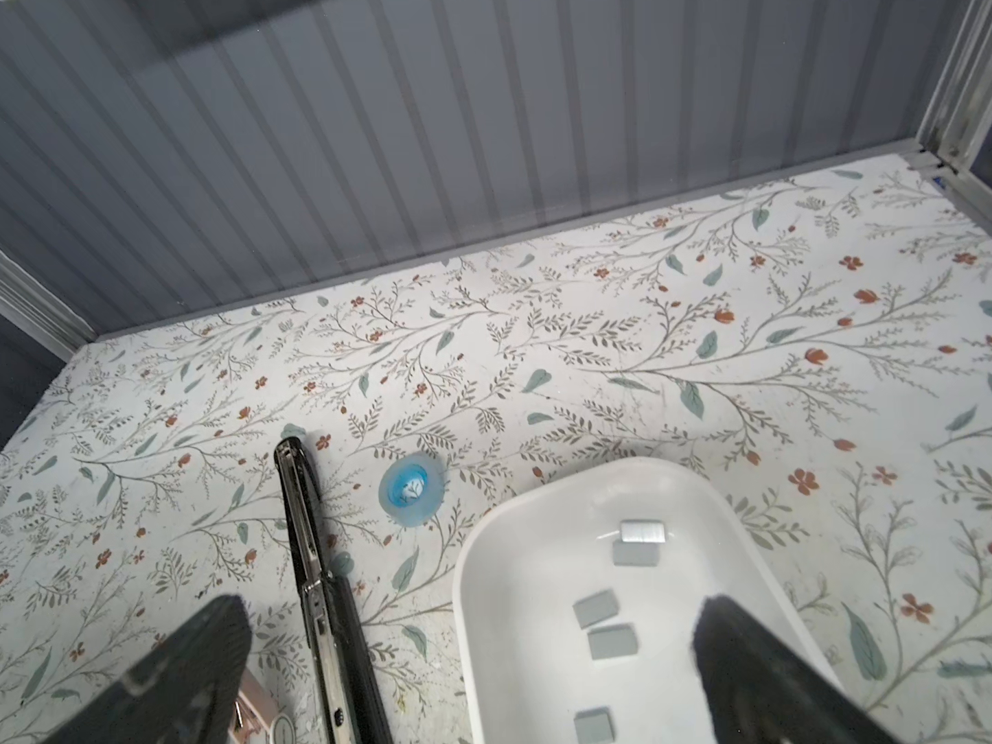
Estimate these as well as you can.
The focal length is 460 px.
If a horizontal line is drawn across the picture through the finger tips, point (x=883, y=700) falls below it.
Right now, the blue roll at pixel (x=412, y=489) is 0.306 m from the gripper tips.
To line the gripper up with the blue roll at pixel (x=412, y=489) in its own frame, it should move 0.048 m to the left and 0.181 m down.
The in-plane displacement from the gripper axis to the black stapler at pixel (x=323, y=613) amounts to 0.102 m to the left and 0.209 m down.
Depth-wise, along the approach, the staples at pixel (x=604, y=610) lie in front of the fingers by 0.132 m.
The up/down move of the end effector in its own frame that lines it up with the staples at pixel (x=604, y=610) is 0.179 m down.
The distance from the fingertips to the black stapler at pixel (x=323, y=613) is 0.279 m.
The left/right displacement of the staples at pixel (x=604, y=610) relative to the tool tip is 0.086 m to the right.
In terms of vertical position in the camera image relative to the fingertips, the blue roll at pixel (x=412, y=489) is further up.
